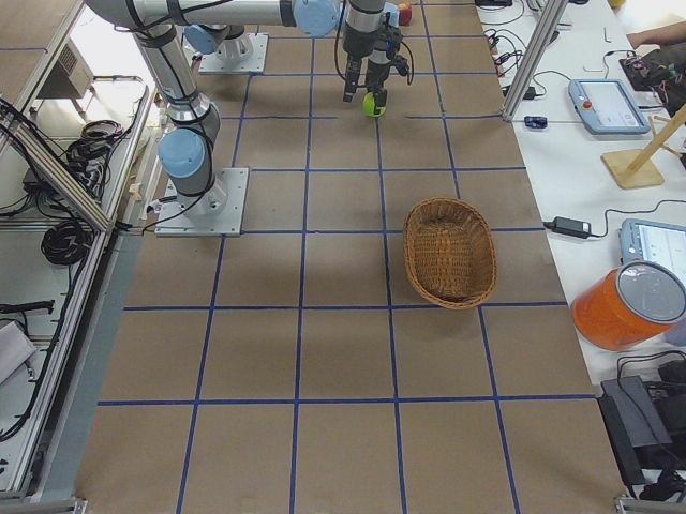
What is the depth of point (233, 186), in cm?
124.9
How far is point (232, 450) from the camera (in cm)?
89.7
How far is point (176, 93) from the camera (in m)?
0.999
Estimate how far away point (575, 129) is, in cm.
149.6
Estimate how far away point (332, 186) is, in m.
1.268
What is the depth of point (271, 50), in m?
1.615
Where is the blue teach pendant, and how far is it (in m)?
(602, 106), 1.524 m
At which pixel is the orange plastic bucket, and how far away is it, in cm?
(632, 303), 92.2 cm
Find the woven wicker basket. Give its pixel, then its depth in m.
(450, 250), 1.129 m
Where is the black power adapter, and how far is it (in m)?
(570, 227), 1.254 m
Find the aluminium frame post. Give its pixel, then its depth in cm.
(549, 24), 110.2 cm
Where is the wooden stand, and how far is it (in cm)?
(632, 168), 136.7 cm
